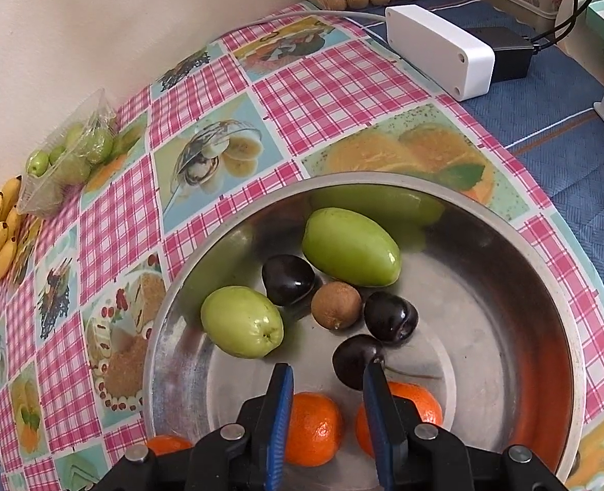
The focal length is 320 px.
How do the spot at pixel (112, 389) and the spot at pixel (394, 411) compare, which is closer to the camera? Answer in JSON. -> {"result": "spot at pixel (394, 411)"}
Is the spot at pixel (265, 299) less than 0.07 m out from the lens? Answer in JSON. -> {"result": false}
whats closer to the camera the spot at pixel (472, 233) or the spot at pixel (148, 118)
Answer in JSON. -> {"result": "spot at pixel (472, 233)"}
